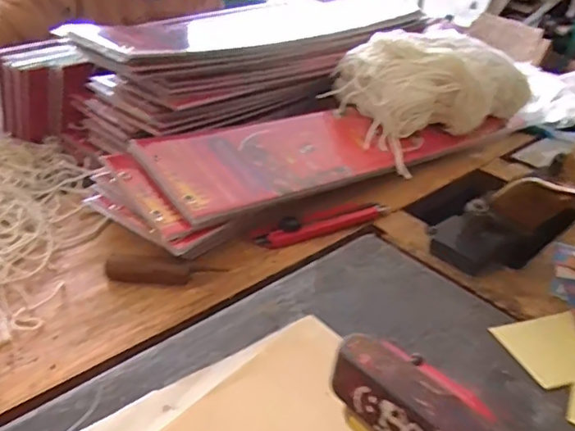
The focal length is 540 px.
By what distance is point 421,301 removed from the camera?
0.434 m

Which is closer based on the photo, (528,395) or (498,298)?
(528,395)

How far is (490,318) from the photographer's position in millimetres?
427

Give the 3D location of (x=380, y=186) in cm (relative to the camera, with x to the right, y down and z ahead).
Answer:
(9.8, -3.1, 57.2)

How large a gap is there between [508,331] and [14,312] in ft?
1.199

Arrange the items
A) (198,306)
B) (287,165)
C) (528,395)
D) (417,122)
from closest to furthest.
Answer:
(528,395) < (198,306) < (287,165) < (417,122)

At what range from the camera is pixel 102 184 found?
469mm

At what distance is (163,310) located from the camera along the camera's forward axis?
40.6 centimetres

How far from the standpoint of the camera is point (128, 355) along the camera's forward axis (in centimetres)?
36.6

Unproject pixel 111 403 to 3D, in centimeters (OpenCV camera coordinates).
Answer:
(-10.6, 11.4, 32.9)

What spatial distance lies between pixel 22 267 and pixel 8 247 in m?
0.028

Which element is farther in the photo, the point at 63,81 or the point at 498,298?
the point at 63,81

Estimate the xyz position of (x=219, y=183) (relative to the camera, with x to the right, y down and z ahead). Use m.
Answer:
(-0.059, -0.028, 0.467)

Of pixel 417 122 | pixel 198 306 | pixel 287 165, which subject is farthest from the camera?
pixel 417 122

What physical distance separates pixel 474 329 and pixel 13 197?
16.03 inches

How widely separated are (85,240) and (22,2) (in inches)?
23.82

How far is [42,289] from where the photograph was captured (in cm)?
41.3

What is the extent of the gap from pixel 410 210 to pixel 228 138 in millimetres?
204

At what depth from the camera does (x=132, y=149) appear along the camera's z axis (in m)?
0.481

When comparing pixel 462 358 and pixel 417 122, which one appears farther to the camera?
pixel 417 122

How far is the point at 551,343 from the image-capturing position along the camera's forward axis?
410 millimetres

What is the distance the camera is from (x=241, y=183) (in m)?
0.475

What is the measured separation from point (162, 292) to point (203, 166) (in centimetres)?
12.3
